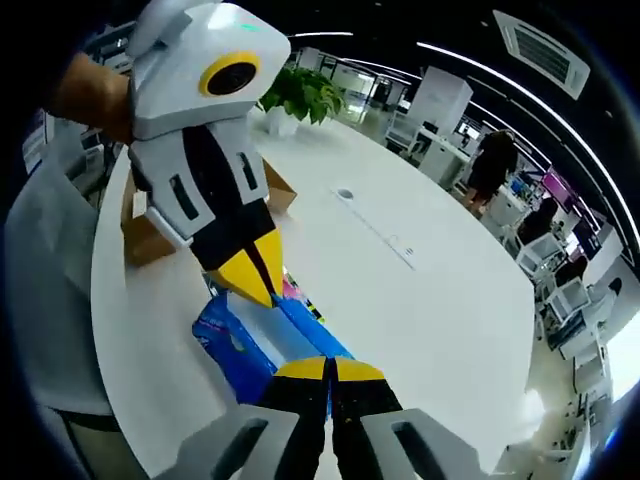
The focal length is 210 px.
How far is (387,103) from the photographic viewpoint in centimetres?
457.3

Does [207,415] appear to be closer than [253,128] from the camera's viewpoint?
Yes

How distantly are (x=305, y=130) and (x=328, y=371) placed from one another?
0.980 meters

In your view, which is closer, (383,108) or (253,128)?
(253,128)

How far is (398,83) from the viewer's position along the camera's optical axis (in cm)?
411.9

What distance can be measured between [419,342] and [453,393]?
0.376ft

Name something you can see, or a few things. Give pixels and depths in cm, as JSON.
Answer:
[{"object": "open cardboard shoe box", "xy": [149, 240], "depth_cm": 22.8}, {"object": "blue package", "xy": [245, 335], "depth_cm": 12.4}, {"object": "round socket", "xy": [345, 194], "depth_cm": 52.6}, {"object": "table", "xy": [420, 300], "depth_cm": 36.0}, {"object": "potted plant", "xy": [300, 96], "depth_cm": 56.4}]

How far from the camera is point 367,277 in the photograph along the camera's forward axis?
0.362 m

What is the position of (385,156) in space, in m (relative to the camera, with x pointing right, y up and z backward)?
(0.262, 0.469, -0.881)

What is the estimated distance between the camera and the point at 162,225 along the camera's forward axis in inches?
3.27

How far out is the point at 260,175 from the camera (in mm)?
124

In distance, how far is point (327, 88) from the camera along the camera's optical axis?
22.54 inches

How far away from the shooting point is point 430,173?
8.783ft

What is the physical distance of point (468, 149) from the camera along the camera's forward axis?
3.812 metres

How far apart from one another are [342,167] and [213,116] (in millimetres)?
599

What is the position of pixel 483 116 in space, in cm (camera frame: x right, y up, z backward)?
(445.5, 407.2, -383.3)

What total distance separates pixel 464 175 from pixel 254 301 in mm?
3078

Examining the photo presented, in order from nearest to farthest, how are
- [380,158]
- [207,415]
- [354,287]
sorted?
[207,415] → [354,287] → [380,158]
